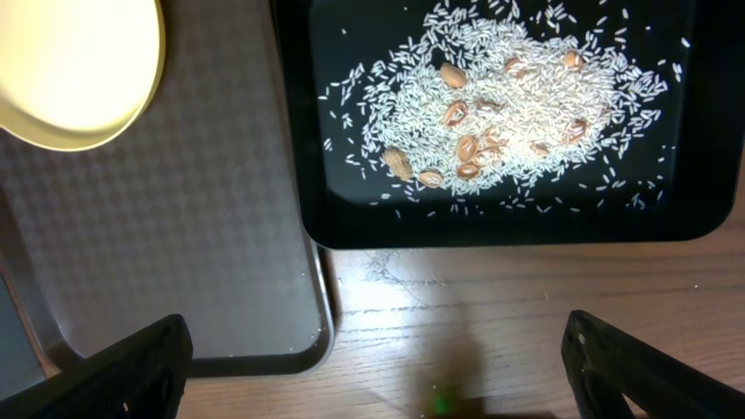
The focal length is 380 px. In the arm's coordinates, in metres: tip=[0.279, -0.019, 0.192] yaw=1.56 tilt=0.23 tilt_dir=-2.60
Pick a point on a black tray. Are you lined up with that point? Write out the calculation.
Black tray: pixel (696, 129)
Going straight down, the gripper lands at: (403, 193)
Error right in the picture ≈ 0.191 m
Error up in the picture ≈ 0.051 m
Picture right, in the arm's axes = (cos(yaw), sin(yaw)) = (cos(1.56), sin(1.56)) = (0.011, 1.000)
Picture up, in the arm's axes = (-sin(yaw), cos(yaw)) = (-1.000, 0.011)
Move = error right * picture right + error up * picture up = 0.191 * (0.011, 1.000) + 0.051 * (-1.000, 0.011) = (-0.049, 0.192) m
New position = tip + move = (0.279, -0.019) + (-0.049, 0.192) = (0.230, 0.173) m
Length of the move = sqrt((-0.049)^2 + 0.192^2) = 0.198 m
Lined up (within 0.02 m)? 0.198 >= 0.02, so no
